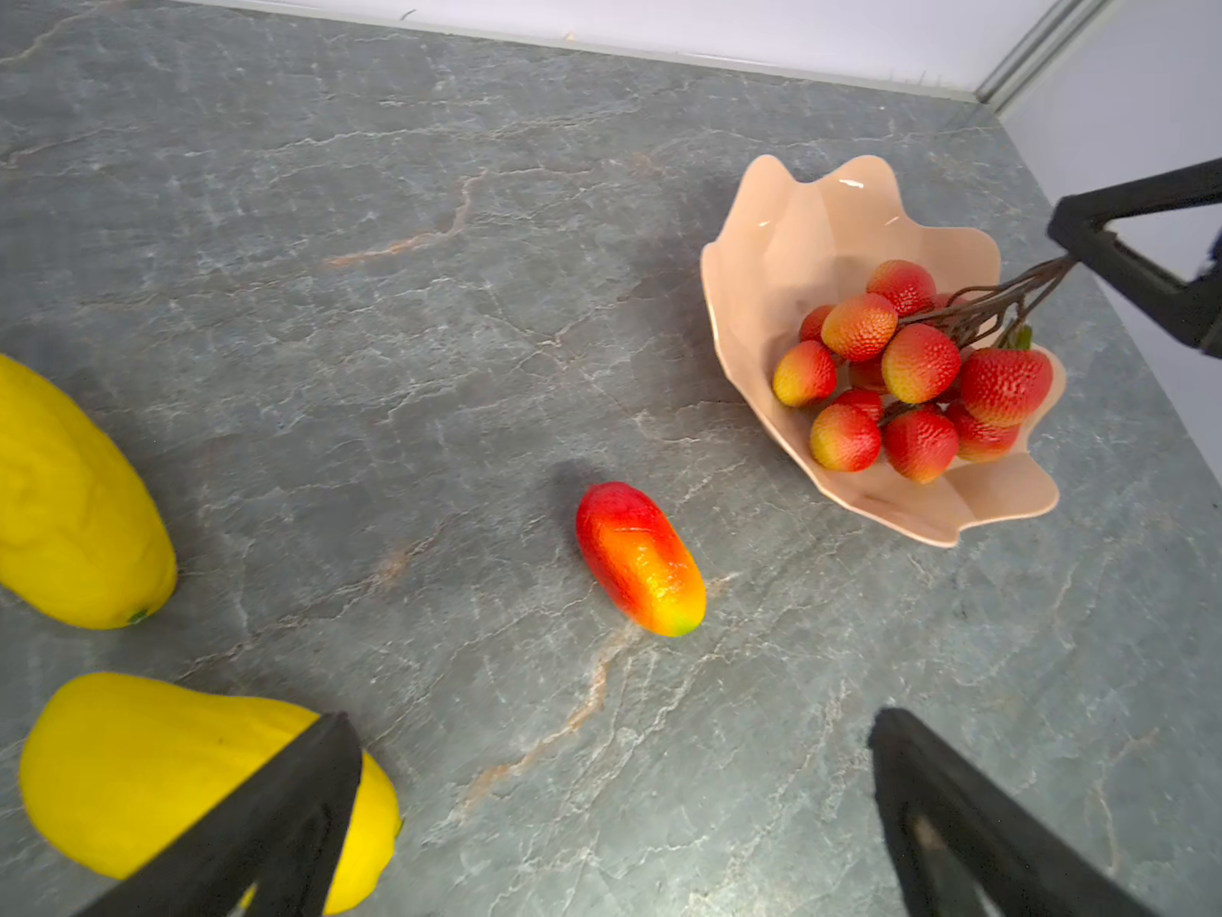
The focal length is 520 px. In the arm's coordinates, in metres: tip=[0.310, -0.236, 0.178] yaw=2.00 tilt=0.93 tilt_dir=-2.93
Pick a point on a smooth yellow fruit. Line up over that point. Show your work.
Smooth yellow fruit: at (56, 517)
Going straight down, the gripper lands at: (494, 725)
Gap right in the picture ≈ -0.164 m
Gap up in the picture ≈ 0.064 m
Picture right, in the arm's axes = (cos(yaw), sin(yaw)) = (cos(2.00), sin(2.00)) = (-0.416, 0.909)
Picture up, in the arm's axes = (-sin(yaw), cos(yaw)) = (-0.909, -0.416)
Move = gap right * picture right + gap up * picture up = -0.164 * (-0.416, 0.909) + 0.064 * (-0.909, -0.416) = (0.010, -0.176) m
New position = tip + move = (0.310, -0.236) + (0.010, -0.176) = (0.320, -0.412) m
Length of the move = sqrt(0.010^2 + (-0.176)^2) = 0.176 m
Lined up before moving (within 0.02 m)? 0.176 >= 0.02, so no
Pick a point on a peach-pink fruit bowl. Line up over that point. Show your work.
Peach-pink fruit bowl: at (804, 240)
Going straight down, the gripper lands at: (494, 725)
Gap right in the picture ≈ 0.188 m
Gap up in the picture ≈ 0.287 m
Picture right, in the arm's axes = (cos(yaw), sin(yaw)) = (cos(2.00), sin(2.00)) = (-0.416, 0.909)
Picture up, in the arm's axes = (-sin(yaw), cos(yaw)) = (-0.909, -0.416)
Move = gap right * picture right + gap up * picture up = 0.188 * (-0.416, 0.909) + 0.287 * (-0.909, -0.416) = (-0.339, 0.052) m
New position = tip + move = (0.310, -0.236) + (-0.339, 0.052) = (-0.029, -0.184) m
Length of the move = sqrt((-0.339)^2 + 0.052^2) = 0.343 m
Lined up before moving (within 0.02 m)? 0.343 >= 0.02, so no
